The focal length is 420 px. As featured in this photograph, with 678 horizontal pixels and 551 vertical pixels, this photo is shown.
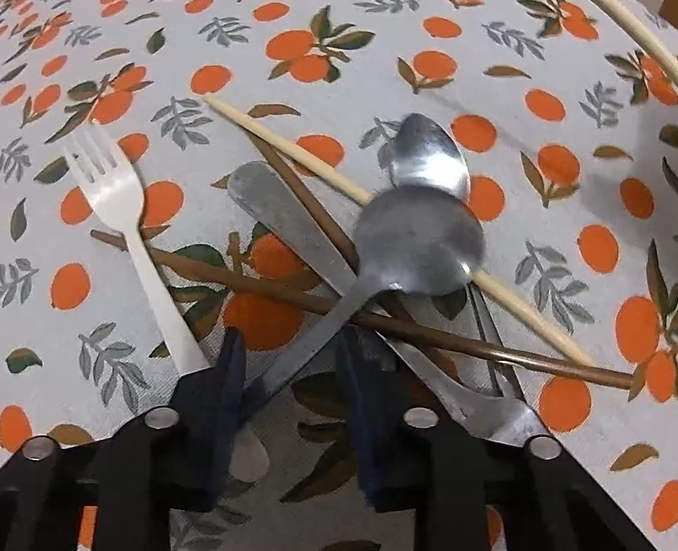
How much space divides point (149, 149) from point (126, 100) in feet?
0.137

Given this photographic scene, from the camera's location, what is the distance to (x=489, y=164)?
156mm

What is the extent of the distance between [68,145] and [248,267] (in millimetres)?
123

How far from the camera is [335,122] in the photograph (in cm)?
16.6

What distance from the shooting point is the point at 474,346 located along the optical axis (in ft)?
0.421

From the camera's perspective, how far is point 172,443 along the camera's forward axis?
7.2 centimetres

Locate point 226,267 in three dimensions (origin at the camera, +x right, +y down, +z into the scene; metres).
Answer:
(-0.040, -0.003, 0.145)

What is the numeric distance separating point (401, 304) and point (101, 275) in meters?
0.115

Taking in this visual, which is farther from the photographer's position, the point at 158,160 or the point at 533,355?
the point at 158,160

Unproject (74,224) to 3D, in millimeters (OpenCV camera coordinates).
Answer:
(-115, -20, 153)

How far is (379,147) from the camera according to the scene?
0.527 ft

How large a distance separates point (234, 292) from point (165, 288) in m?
0.026

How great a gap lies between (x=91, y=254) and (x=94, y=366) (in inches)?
1.87

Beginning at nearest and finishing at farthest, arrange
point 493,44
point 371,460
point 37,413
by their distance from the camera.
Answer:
point 371,460 → point 37,413 → point 493,44

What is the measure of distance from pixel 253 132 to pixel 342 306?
0.285ft

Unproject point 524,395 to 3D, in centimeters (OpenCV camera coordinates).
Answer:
(6.3, 4.1, 12.5)

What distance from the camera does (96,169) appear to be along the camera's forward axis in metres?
0.161

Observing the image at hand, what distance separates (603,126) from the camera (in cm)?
16.3

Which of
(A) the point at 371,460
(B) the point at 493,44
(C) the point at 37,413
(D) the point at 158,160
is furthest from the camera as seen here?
(B) the point at 493,44

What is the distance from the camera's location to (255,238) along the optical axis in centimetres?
14.8

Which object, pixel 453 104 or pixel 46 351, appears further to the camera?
pixel 453 104

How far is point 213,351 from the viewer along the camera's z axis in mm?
134

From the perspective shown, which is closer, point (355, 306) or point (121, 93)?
point (355, 306)
